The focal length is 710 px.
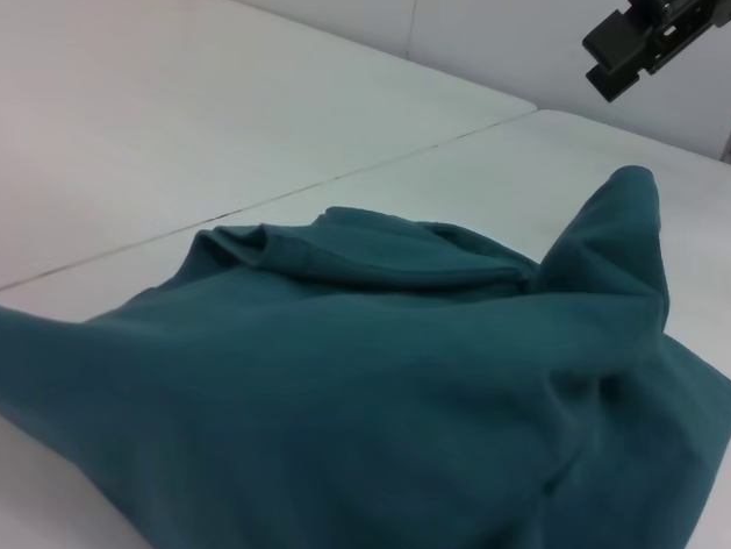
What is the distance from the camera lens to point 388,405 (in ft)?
0.650

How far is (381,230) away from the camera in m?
0.343

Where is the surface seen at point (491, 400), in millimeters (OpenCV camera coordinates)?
(37, 37, 210)

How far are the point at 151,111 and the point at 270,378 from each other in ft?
1.485

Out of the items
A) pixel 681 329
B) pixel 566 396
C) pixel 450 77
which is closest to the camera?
pixel 566 396

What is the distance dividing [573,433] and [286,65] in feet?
2.049

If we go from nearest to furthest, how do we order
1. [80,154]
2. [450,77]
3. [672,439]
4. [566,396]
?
[566,396] < [672,439] < [80,154] < [450,77]

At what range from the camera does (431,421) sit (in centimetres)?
20.2

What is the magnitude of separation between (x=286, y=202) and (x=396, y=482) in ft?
0.999

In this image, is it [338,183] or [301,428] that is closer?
[301,428]

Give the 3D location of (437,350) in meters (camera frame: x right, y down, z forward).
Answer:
(0.021, 0.022, 0.208)

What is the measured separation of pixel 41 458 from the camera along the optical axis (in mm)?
257

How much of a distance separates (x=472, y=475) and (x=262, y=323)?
76 mm

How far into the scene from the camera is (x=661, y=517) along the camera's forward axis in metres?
0.264

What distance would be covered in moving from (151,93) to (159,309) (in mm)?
443

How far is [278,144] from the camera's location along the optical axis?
56.3cm

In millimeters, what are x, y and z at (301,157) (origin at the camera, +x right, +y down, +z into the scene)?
(-50, -91, 549)

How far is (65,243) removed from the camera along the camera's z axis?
38.8 centimetres

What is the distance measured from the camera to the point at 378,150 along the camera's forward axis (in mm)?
586

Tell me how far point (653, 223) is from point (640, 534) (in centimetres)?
11.4

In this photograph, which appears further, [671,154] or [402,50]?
[402,50]

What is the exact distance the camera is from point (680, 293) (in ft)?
1.450

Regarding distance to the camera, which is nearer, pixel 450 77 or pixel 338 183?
pixel 338 183
